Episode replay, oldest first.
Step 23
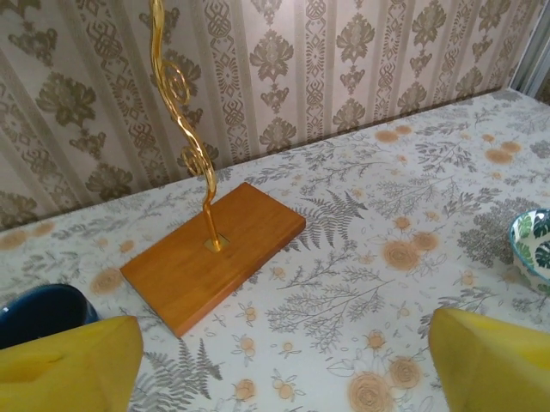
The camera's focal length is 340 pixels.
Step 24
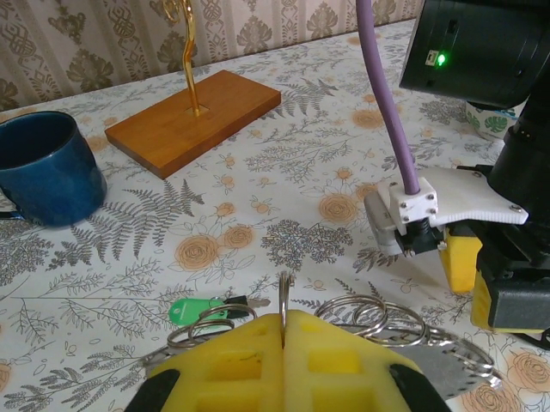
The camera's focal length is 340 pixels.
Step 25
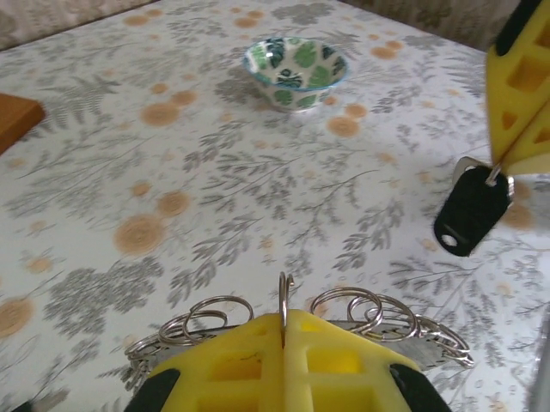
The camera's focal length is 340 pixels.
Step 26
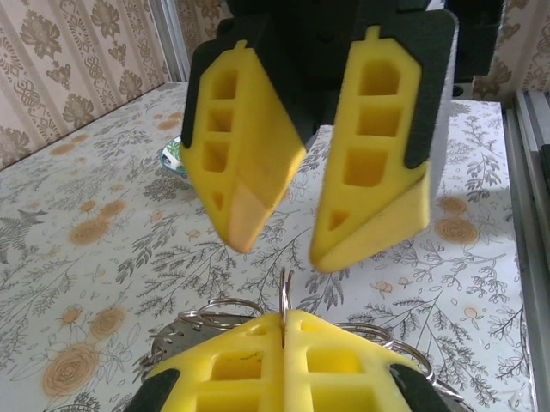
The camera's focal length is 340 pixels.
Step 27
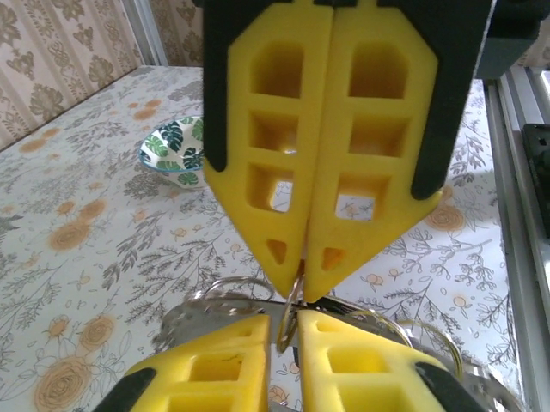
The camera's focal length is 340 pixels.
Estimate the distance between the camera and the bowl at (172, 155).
42.7 centimetres.
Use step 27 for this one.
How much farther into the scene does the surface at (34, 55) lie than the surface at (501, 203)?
22.9 centimetres.
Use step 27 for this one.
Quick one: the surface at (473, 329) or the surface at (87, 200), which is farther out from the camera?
The surface at (87, 200).
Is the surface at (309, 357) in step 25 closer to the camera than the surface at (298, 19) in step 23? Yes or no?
Yes.
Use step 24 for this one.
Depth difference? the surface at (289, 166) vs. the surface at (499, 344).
14.6 centimetres.
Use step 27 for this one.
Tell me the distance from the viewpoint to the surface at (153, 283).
31.0 centimetres.
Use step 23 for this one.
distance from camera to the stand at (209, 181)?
32.8 centimetres.
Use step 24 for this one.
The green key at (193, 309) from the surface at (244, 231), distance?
9.2 centimetres.
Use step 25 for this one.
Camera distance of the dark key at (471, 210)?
13.2 centimetres.
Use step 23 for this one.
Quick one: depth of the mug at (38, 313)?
31.5 centimetres.
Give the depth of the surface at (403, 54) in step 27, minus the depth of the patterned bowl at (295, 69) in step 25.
-38.0 centimetres.
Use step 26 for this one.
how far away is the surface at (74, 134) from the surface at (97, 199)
25.7 centimetres.
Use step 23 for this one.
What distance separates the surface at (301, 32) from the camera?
48.6 centimetres.
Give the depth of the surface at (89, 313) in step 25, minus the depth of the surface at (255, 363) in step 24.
17.4 centimetres.
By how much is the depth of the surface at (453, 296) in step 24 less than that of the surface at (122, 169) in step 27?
18.4 centimetres.
